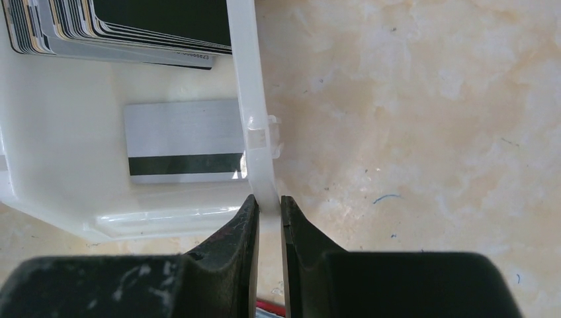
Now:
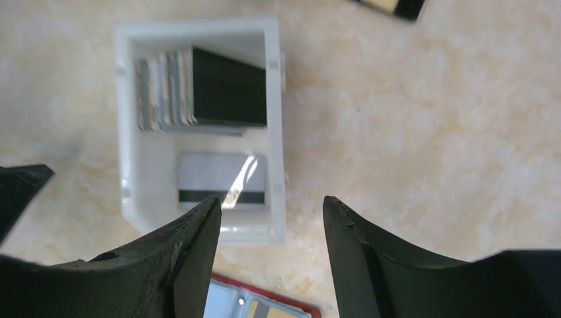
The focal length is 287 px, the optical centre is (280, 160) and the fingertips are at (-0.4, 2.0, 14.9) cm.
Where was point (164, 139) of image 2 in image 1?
[94, 80]
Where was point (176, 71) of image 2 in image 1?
out of view
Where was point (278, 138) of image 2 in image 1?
[252, 68]
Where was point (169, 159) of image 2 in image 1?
[108, 113]
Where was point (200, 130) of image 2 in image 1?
[133, 56]
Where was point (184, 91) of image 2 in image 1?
out of view
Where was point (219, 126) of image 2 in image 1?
[156, 45]
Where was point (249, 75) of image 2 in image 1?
out of view
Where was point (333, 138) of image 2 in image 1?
[354, 79]
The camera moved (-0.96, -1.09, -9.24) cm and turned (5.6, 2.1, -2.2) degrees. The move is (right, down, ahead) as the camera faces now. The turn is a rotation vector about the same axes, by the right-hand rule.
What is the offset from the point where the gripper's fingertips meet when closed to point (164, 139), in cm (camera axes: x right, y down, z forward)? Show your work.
Same point in image 1: (94, 80)
Lens distortion: small
Corrected for the turn = (94, 80) rotated by (-5.6, -2.1, 2.2) degrees = (86, 101)
Shift in x = 86 − 164 = -78 px
Pixels from centre = 86 − 280 = -194 px
Depth = (focal length × move right − pixels from centre × move ahead) ÷ shift = (287 × (-0.96) − (-194) × (-9.24)) ÷ (-78) = (-275.52 − 1792.56) ÷ (-78) = -2068.08 ÷ (-78) = 26.5 cm
Right of the camera = (x − centre x) × depth ÷ focal length = (164 − 280) × 26.5 ÷ 287 = -10.7 cm
Down from the camera = (y − centre y) × depth ÷ focal length = (139 − 160) × 26.5 ÷ 287 = -1.9 cm
From the fingertips = (right, down, depth) − fingertips = (-10.7, -1.9, 26.5) − (-0.4, 2.0, 14.9) = (-10.3, -3.9, 11.6) cm
Between the fingers? no
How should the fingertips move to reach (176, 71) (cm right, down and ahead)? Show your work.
Same point in image 1: out of view, so can't triangulate
Estimated depth ≈ 21.2 cm
Right of the camera = (x − centre x) × depth ÷ focal length = (176 − 280) × 21.2 ÷ 287 = -7.7 cm
Down from the camera = (y − centre y) × depth ÷ focal length = (71 − 160) × 21.2 ÷ 287 = -6.6 cm
From the fingertips = (right, down, depth) − fingertips = (-7.7, -6.6, 21.2) − (-0.4, 2.0, 14.9) = (-7.3, -8.6, 6.3) cm
Between the fingers? no
